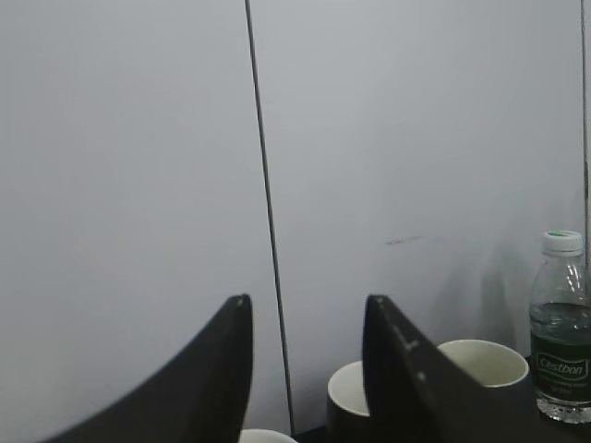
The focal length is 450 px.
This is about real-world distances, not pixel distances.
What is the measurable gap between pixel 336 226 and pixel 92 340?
9.10 inches

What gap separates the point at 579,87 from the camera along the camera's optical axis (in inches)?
21.61

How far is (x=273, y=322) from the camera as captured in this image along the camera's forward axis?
421 mm

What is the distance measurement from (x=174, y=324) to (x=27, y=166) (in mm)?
168

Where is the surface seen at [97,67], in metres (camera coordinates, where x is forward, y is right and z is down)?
(0.350, -0.152, -0.105)

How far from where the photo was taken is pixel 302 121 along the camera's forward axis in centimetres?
41.6

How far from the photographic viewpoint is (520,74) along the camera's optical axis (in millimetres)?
511

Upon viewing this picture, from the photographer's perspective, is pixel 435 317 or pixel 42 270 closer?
pixel 42 270

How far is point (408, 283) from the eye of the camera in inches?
18.65

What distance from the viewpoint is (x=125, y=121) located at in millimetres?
360

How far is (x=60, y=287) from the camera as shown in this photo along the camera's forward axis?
0.35m

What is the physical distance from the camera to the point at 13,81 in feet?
1.08

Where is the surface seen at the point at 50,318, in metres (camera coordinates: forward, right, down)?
(0.354, -0.190, 0.088)

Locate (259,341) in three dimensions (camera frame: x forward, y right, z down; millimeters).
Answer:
(418, -33, 126)

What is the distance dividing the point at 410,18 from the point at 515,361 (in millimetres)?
329

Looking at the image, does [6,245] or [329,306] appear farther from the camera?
[329,306]

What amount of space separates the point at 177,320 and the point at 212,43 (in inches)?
9.28

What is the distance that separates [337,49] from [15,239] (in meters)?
0.31

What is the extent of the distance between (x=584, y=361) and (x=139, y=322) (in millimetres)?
387

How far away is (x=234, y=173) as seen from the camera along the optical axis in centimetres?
39.6
